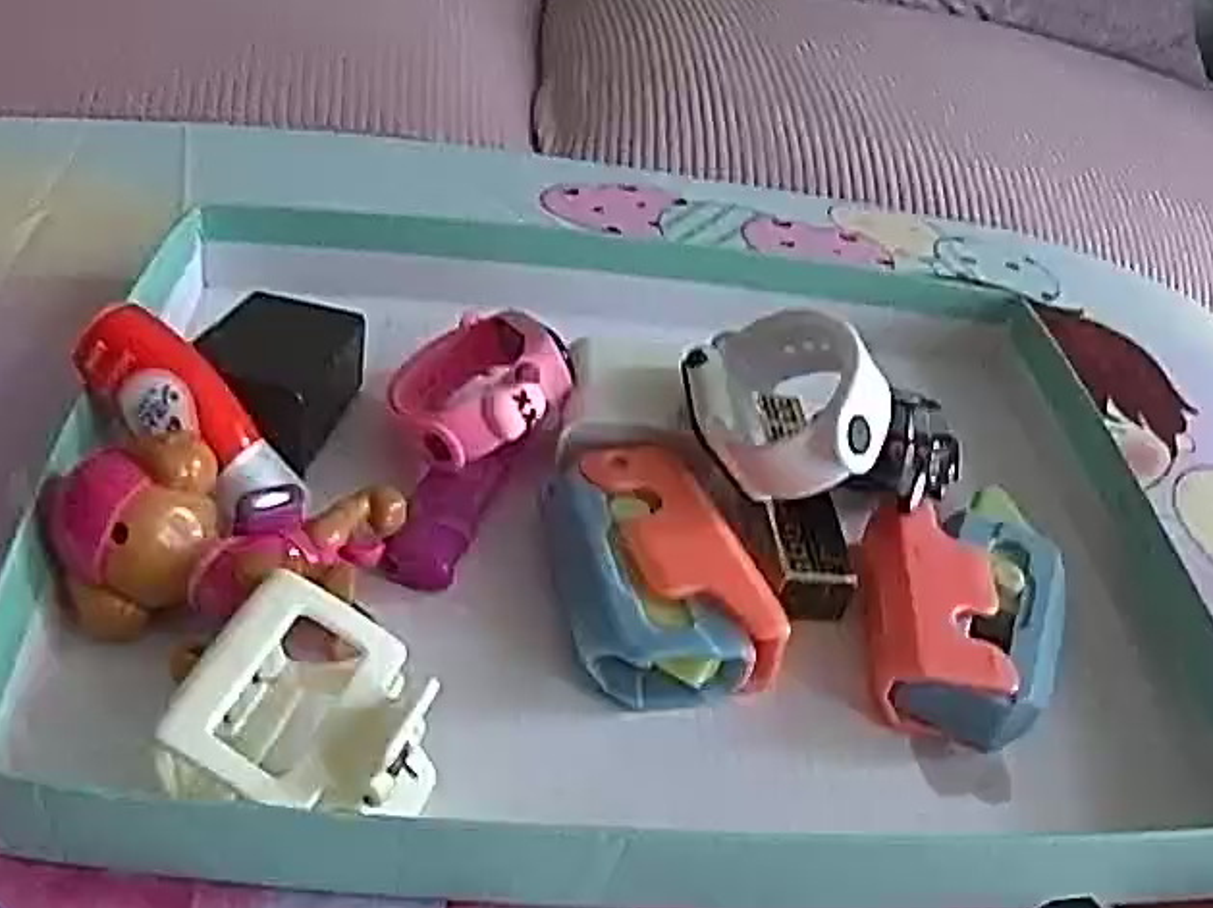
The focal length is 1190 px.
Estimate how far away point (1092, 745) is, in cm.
27.1
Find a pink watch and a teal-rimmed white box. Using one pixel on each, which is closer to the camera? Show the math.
Pink watch: pixel (483, 392), depth ≈ 29.8 cm
Teal-rimmed white box: pixel (1148, 793), depth ≈ 26.0 cm
Compare the depths: 26.0 < 29.8
Answer: teal-rimmed white box
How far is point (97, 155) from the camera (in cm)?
46.2
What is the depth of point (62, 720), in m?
0.246
